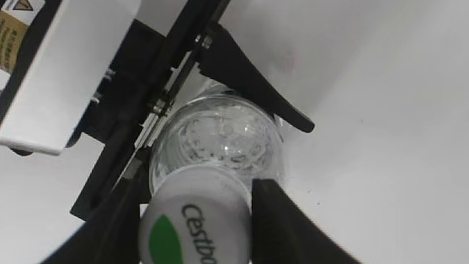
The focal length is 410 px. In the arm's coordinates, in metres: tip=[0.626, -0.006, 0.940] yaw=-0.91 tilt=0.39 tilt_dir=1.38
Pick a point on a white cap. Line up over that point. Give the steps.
White cap: at (195, 243)
Where the gripper would land: (197, 211)
Error right in the image ~ 0.010 m
Error up in the image ~ 0.010 m (measured in the arm's xy plane; from this camera angle, the point appears below the landing spot)
Image right, in the arm's axes = (cos(yaw), sin(yaw)) = (cos(-0.91), sin(-0.91)) = (0.614, -0.790)
Image up, in the arm's axes = (-sin(yaw), cos(yaw)) = (0.790, 0.614)
Move = error right * image right + error up * image up = 0.010 * (0.614, -0.790) + 0.010 * (0.790, 0.614) = (0.014, -0.002) m
New position = tip + move = (0.626, -0.006) + (0.014, -0.002) = (0.640, -0.008) m
Distance to move = sqrt(0.014**2 + (-0.002)**2) = 0.014 m
Lined up already (within 0.02 m)? 0.014 < 0.02, so yes
